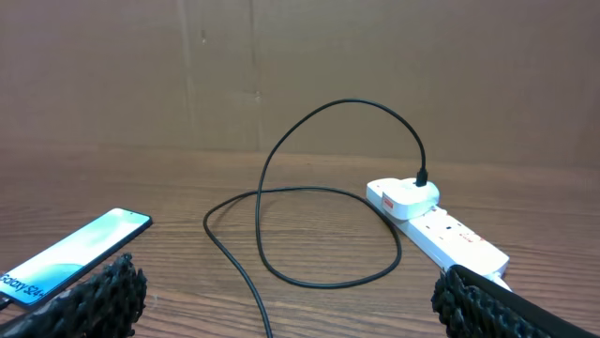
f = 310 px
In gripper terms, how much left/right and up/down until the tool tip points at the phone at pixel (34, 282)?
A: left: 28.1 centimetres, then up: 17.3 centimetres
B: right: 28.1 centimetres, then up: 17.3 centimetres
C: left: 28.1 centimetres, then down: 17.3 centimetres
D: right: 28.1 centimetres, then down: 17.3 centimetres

C

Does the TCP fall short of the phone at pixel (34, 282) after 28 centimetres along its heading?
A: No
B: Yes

A

